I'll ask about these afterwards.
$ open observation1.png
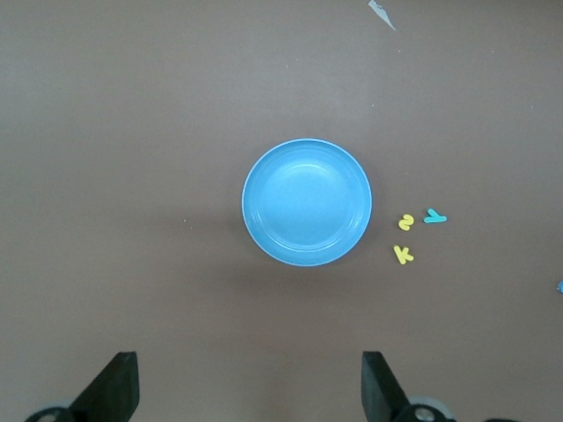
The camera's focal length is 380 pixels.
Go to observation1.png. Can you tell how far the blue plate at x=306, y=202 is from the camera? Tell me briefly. 23.6 inches or so.
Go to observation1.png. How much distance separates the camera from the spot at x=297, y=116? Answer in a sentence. It's about 22.9 inches away.
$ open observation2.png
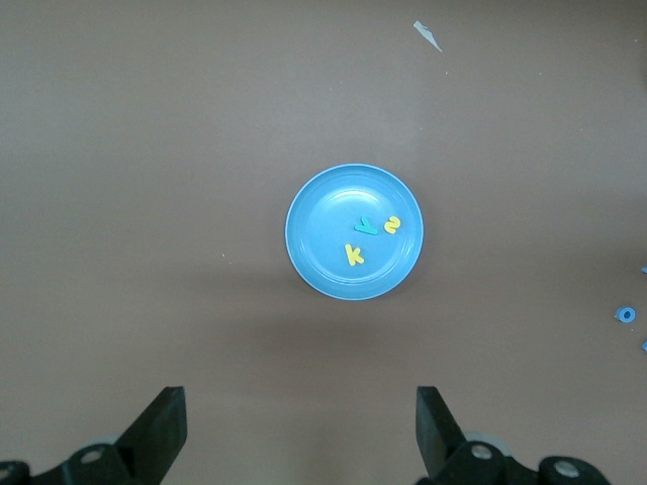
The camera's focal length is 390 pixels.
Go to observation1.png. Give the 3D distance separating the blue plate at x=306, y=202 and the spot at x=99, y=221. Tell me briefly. 13.5 inches
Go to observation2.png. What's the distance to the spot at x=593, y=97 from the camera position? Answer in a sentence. I'd say 22.1 inches.
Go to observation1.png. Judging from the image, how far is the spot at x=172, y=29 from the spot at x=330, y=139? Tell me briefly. Estimated: 11.3 inches.
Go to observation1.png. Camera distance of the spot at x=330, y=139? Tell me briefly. About 23.1 inches from the camera.
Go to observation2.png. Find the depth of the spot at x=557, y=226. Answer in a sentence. Its depth is about 23.1 inches.
